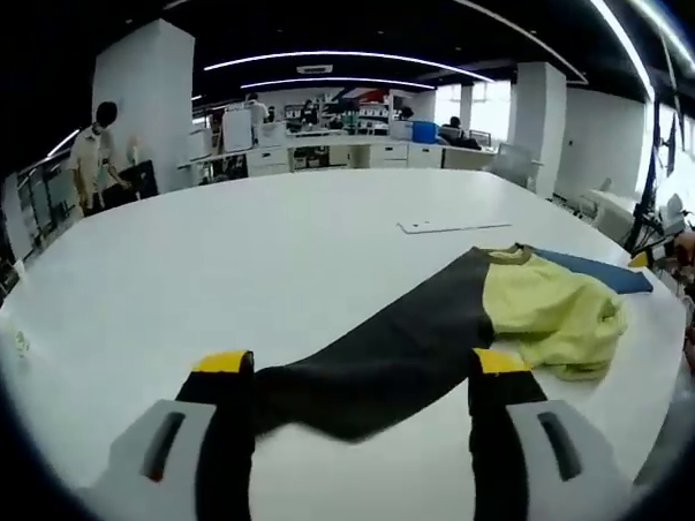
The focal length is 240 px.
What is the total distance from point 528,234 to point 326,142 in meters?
2.204

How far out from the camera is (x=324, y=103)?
16.665 feet

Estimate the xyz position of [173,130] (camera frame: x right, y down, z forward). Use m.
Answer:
(-1.836, -1.314, 1.776)

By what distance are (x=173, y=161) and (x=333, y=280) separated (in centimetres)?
248.1

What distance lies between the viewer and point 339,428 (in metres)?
0.162

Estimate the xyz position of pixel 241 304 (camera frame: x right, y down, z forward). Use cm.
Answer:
(-13.8, 5.8, 29.2)

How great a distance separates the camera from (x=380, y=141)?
2328 millimetres

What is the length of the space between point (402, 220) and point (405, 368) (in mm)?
356

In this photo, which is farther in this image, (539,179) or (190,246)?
(539,179)

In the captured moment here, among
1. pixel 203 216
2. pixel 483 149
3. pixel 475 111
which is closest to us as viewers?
pixel 203 216

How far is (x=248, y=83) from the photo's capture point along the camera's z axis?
465.7 cm

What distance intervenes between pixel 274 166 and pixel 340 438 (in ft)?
7.132

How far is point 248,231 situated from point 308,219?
0.132 metres

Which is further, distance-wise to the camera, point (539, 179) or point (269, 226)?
point (539, 179)

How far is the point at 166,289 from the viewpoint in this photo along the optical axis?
0.309 meters

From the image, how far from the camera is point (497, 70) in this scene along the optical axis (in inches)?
137.63

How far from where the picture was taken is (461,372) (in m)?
0.197

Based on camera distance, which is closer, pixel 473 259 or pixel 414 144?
pixel 473 259

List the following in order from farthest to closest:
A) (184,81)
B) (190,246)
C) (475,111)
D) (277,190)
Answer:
(475,111), (184,81), (277,190), (190,246)

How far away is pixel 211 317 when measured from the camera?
0.880 ft

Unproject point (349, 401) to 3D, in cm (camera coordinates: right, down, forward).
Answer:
(0.1, 11.6, 17.7)

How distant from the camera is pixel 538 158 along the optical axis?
9.664 ft

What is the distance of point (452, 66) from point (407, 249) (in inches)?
239.78
